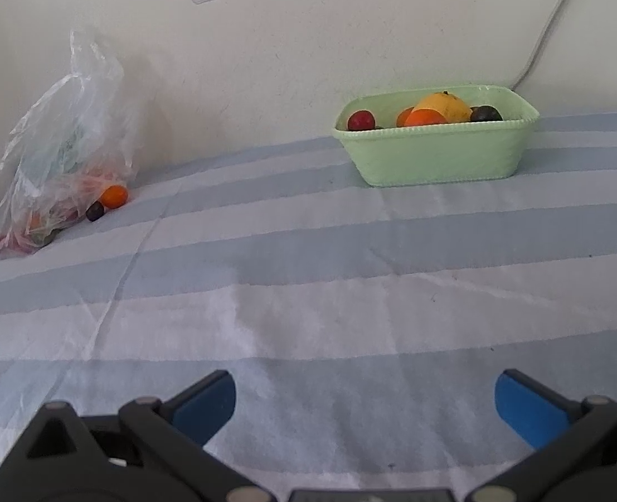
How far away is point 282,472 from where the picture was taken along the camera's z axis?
0.502 feet

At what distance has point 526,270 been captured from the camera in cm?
21.0

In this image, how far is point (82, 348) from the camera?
248 mm

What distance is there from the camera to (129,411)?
8.6 centimetres

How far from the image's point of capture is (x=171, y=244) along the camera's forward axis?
0.33 metres

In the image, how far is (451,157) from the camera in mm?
293

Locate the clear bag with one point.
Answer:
(57, 157)

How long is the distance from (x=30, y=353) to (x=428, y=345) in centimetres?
28.2

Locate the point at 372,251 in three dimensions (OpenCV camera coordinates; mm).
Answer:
(40, 0, 259)

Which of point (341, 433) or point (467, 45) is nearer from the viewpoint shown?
point (341, 433)

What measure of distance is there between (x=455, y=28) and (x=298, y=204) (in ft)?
0.94

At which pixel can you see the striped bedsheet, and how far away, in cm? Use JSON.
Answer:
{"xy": [361, 251], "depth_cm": 26.2}

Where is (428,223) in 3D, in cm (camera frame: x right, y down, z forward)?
(8.0, -1.9, 27.0)

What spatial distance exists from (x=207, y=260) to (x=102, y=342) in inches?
3.79

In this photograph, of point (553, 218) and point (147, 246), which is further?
point (147, 246)

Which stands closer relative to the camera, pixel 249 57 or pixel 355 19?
pixel 355 19

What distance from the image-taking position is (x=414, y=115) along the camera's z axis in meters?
0.30

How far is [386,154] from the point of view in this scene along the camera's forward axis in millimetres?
304

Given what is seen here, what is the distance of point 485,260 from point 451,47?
0.32 metres
